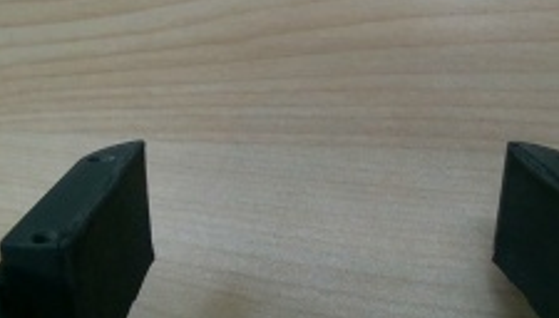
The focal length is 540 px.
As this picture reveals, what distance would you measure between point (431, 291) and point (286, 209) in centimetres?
3.6

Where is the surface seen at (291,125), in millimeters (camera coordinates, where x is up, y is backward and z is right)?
(8, -134, 3)

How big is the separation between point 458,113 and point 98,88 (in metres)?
0.098

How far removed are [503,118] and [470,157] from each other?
0.042ft

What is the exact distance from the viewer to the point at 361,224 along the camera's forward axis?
0.389 ft

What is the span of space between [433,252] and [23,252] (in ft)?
0.260

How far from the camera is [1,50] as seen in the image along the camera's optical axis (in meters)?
0.170

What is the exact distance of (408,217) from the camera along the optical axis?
117mm

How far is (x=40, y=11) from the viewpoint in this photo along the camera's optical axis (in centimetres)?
17.5

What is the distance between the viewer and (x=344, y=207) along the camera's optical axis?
121mm

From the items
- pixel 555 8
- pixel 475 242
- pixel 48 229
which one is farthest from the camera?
pixel 555 8

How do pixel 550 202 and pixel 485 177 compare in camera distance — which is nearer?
pixel 550 202

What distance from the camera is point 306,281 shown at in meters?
0.115

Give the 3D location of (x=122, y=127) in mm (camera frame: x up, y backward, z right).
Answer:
(8, -145, -42)

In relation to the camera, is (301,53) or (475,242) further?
(301,53)

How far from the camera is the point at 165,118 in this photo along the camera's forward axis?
0.144 m

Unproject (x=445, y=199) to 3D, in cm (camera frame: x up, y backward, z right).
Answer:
(-0.9, -11.7, 3.6)

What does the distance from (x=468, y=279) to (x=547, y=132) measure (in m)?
0.039

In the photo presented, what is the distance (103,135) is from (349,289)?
0.078 m

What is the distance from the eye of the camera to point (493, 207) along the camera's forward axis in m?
0.115

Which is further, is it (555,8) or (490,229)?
(555,8)

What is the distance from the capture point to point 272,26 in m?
0.152

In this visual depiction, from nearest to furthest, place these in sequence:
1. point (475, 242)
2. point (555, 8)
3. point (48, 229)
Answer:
point (48, 229) → point (475, 242) → point (555, 8)
